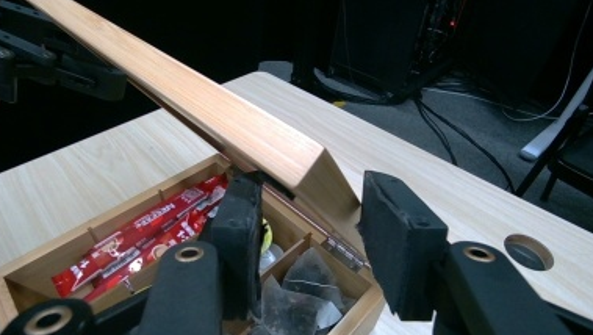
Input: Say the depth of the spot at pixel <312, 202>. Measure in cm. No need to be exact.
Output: ~8cm
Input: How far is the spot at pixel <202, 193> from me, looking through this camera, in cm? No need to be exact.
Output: ~32cm
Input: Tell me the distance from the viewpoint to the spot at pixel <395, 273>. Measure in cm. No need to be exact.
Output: ~8cm
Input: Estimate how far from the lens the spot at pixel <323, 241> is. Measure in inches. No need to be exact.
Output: ~12in
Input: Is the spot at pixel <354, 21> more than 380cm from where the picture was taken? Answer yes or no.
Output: no
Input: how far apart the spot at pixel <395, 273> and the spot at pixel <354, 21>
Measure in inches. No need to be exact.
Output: ~68in
